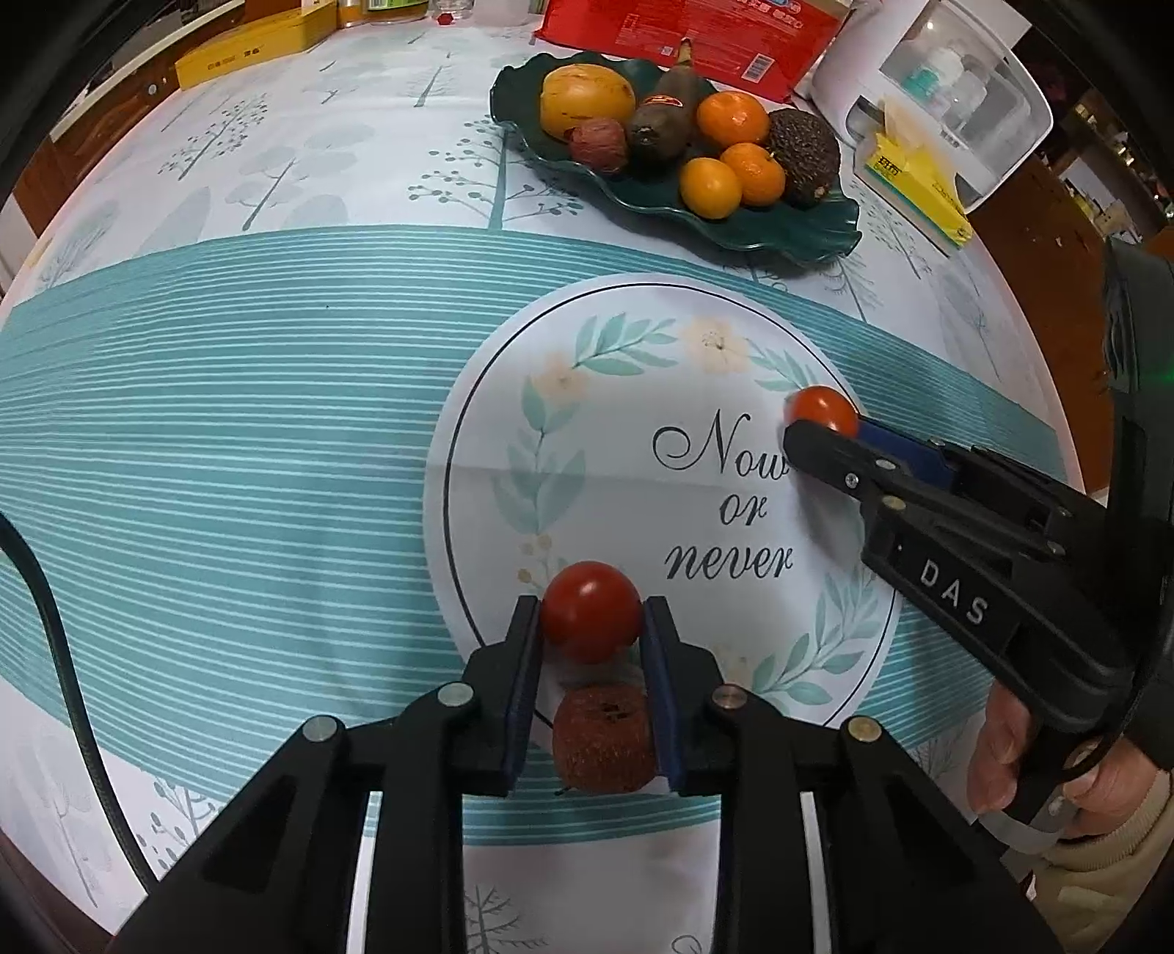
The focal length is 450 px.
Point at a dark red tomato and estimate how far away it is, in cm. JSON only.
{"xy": [593, 610], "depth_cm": 10.9}
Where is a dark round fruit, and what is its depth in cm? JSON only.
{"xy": [605, 753], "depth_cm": 9.7}
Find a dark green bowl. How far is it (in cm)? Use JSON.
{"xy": [821, 233], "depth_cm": 20.9}
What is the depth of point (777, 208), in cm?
22.0
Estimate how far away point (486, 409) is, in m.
0.145
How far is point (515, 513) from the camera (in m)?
0.137
